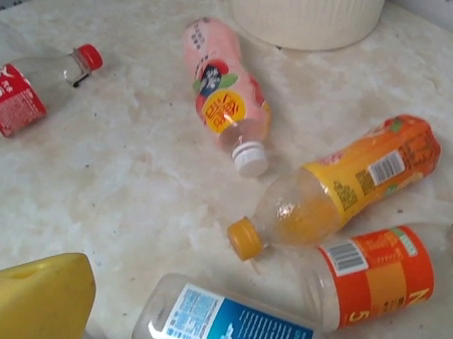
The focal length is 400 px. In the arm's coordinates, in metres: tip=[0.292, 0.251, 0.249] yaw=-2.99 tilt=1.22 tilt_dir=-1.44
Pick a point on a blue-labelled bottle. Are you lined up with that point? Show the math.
Blue-labelled bottle: at (231, 330)
Where the gripper would land if it went straight down: below the picture
Offset right in the picture ≈ -0.029 m
Offset up in the picture ≈ 0.038 m
Picture right, in the arm's axes = (cos(yaw), sin(yaw)) = (cos(-2.99), sin(-2.99)) = (-0.989, -0.151)
Picture up, in the arm's axes = (-sin(yaw), cos(yaw)) = (0.151, -0.989)
Move = offset right × picture right + offset up × picture up = -0.029 × (-0.989, -0.151) + 0.038 × (0.151, -0.989) = (0.034, -0.033) m
Target = tip + move = (0.292, 0.251) + (0.034, -0.033) = (0.326, 0.218) m
Distance to move = √(0.034² + (-0.033)²) = 0.047 m
Lined up (within 0.02 m)? 0.047 ≥ 0.02, so no
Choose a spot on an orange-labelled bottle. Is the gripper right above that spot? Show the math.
Orange-labelled bottle: at (377, 276)
Where the gripper would land if it went straight down: below the picture
Offset right in the picture ≈ 0.069 m
Offset up in the picture ≈ 0.072 m
Picture right, in the arm's axes = (cos(yaw), sin(yaw)) = (cos(-2.99), sin(-2.99)) = (-0.989, -0.151)
Picture up, in the arm's axes = (-sin(yaw), cos(yaw)) = (0.151, -0.989)
Move = offset right × picture right + offset up × picture up = 0.069 × (-0.989, -0.151) + 0.072 × (0.151, -0.989) = (-0.057, -0.082) m
Target = tip + move = (0.292, 0.251) + (-0.057, -0.082) = (0.235, 0.169) m
Distance to move = √((-0.057)² + (-0.082)²) = 0.100 m
Lined up (within 0.02 m)? 0.100 ≥ 0.02, so no
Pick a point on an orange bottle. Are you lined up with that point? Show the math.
Orange bottle: at (352, 186)
Where the gripper would land if it went straight down: below the picture
Offset right in the picture ≈ 0.060 m
Offset up in the picture ≈ 0.148 m
Picture right, in the arm's axes = (cos(yaw), sin(yaw)) = (cos(-2.99), sin(-2.99)) = (-0.989, -0.151)
Picture up, in the arm's axes = (-sin(yaw), cos(yaw)) = (0.151, -0.989)
Move = offset right × picture right + offset up × picture up = 0.060 × (-0.989, -0.151) + 0.148 × (0.151, -0.989) = (-0.037, -0.155) m
Target = tip + move = (0.292, 0.251) + (-0.037, -0.155) = (0.255, 0.096) m
Distance to move = √((-0.037)² + (-0.155)²) = 0.159 m
Lined up (within 0.02 m)? 0.159 ≥ 0.02, so no
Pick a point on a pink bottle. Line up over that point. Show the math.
Pink bottle: at (221, 89)
Where the gripper would land if it went straight down: below the picture
Offset right in the picture ≈ -0.055 m
Offset up in the picture ≈ 0.248 m
Picture right, in the arm's axes = (cos(yaw), sin(yaw)) = (cos(-2.99), sin(-2.99)) = (-0.989, -0.151)
Picture up, in the arm's axes = (-sin(yaw), cos(yaw)) = (0.151, -0.989)
Move = offset right × picture right + offset up × picture up = -0.055 × (-0.989, -0.151) + 0.248 × (0.151, -0.989) = (0.092, -0.237) m
Target = tip + move = (0.292, 0.251) + (0.092, -0.237) = (0.384, 0.014) m
Distance to move = √(0.092² + (-0.237)²) = 0.254 m
Lined up already (within 0.02 m)? 0.254 ≥ 0.02, so no
